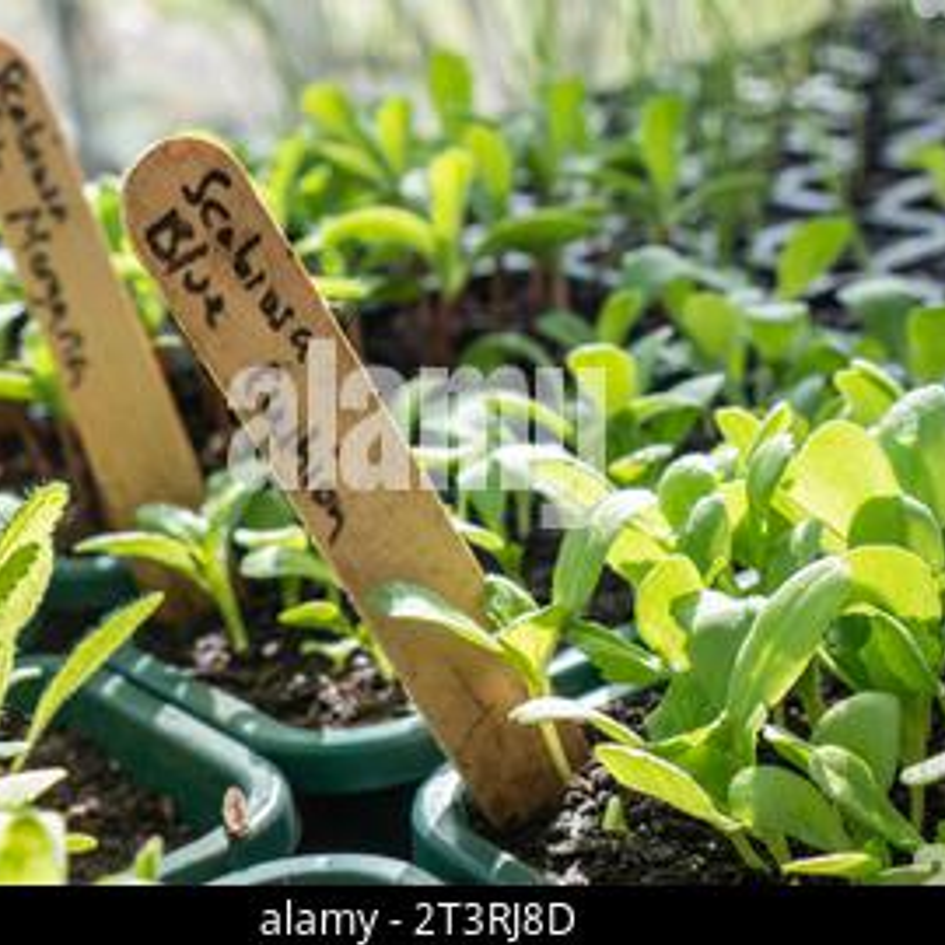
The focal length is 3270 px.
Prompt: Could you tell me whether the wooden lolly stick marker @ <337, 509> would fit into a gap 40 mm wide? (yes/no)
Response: yes

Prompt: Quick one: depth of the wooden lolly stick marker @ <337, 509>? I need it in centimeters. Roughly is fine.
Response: ~51 cm

